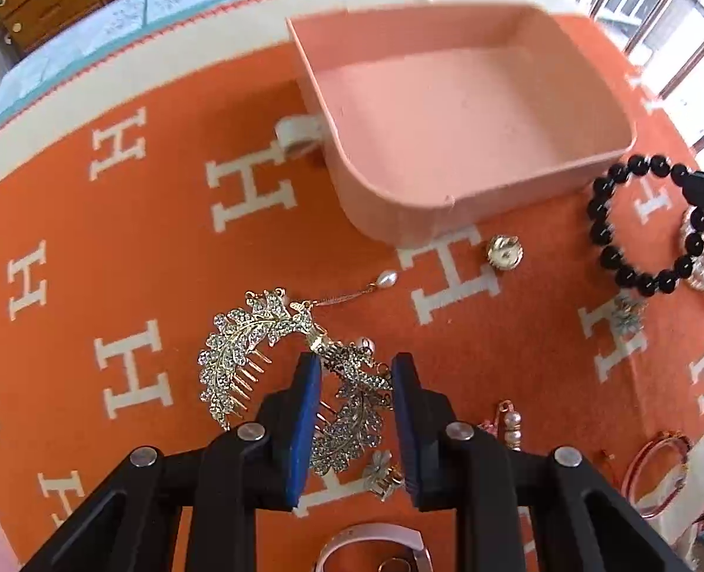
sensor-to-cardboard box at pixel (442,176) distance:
not in view
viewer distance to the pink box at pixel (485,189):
5.2 inches
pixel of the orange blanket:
(132,224)
